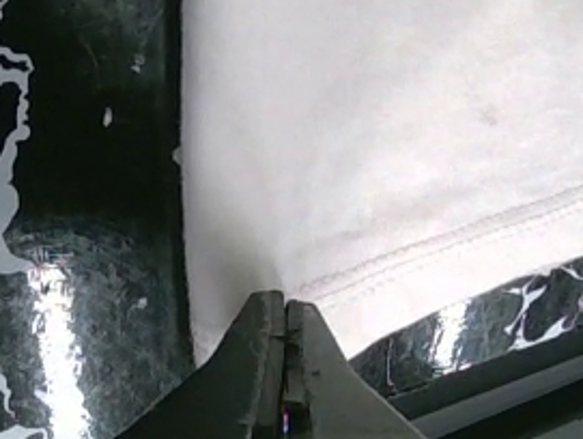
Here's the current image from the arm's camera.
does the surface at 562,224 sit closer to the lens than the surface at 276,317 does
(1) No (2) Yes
1
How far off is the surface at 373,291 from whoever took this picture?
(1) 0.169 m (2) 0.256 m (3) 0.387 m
1
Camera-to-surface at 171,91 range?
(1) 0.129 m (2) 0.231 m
1
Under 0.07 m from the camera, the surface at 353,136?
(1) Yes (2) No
2
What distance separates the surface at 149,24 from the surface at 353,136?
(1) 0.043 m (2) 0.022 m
1
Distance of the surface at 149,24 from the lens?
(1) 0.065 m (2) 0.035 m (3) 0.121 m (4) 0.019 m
3
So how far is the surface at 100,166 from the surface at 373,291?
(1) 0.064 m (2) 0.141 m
1
